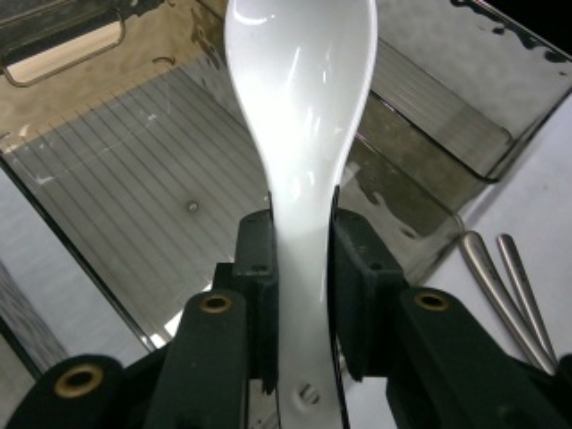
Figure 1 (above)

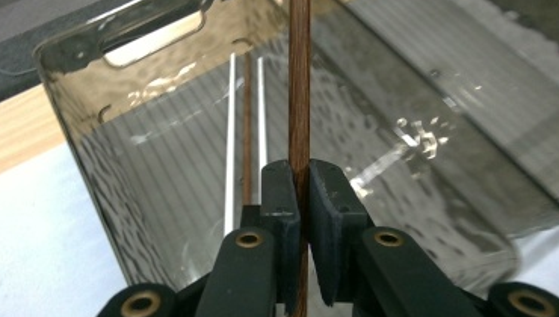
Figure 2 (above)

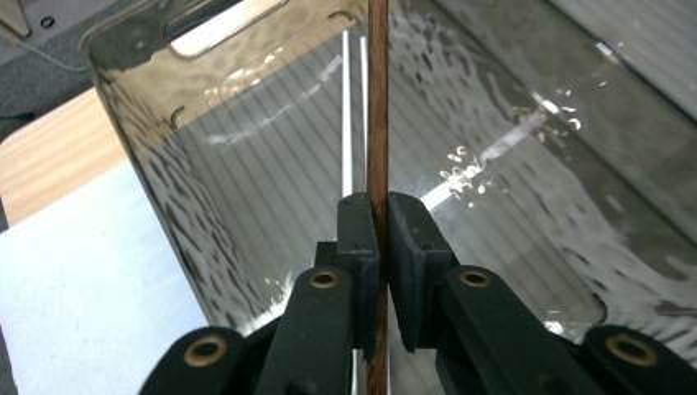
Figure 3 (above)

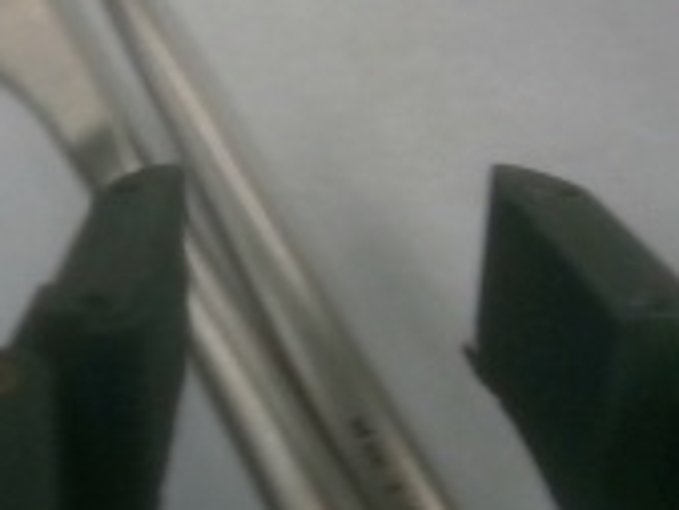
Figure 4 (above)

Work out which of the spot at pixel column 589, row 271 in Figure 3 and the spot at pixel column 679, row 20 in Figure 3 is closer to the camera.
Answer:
the spot at pixel column 589, row 271 in Figure 3
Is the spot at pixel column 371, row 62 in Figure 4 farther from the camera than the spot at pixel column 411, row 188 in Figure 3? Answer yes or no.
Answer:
no
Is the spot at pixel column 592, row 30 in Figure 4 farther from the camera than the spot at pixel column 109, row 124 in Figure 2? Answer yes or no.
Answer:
no
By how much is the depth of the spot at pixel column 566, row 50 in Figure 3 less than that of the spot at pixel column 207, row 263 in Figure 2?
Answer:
58mm
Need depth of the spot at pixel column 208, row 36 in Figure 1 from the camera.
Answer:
around 279mm
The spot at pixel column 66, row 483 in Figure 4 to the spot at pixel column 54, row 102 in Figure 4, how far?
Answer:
around 84mm
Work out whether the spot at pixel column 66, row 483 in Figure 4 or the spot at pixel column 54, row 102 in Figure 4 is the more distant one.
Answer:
the spot at pixel column 54, row 102 in Figure 4
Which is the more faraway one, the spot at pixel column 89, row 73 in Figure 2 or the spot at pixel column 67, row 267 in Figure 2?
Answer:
the spot at pixel column 89, row 73 in Figure 2
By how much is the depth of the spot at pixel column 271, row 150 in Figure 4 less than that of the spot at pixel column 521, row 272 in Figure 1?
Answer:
143mm
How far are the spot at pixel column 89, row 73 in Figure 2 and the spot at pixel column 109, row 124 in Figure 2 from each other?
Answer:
around 42mm
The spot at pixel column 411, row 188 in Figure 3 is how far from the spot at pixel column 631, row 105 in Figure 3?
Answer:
around 108mm
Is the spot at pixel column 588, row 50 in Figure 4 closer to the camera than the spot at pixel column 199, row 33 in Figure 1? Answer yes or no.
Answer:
yes
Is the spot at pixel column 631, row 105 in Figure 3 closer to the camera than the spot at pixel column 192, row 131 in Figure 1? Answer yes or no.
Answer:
yes
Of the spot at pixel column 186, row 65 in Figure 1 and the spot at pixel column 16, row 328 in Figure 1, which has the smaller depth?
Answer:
the spot at pixel column 16, row 328 in Figure 1
